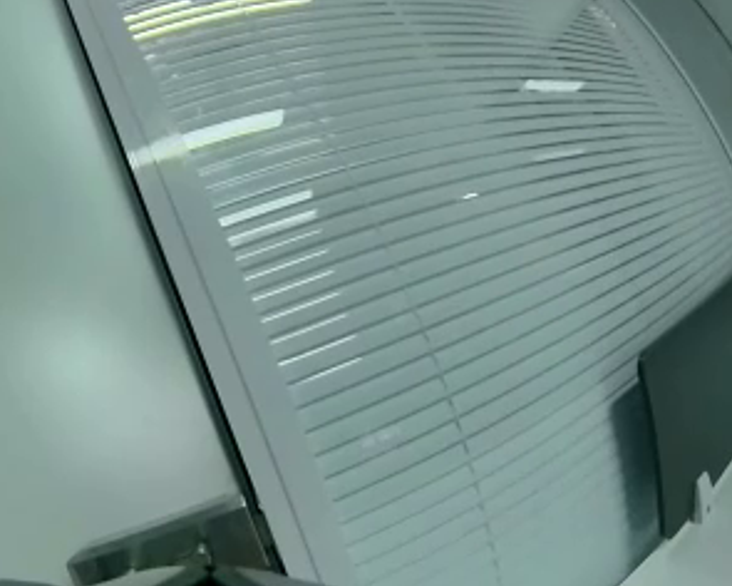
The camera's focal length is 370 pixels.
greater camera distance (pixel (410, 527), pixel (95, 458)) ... pixel (410, 527)
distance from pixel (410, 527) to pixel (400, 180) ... 34.3 centimetres
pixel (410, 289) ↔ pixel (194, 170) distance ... 23.0 centimetres
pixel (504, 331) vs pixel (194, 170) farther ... pixel (504, 331)
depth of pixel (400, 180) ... 42.0 centimetres
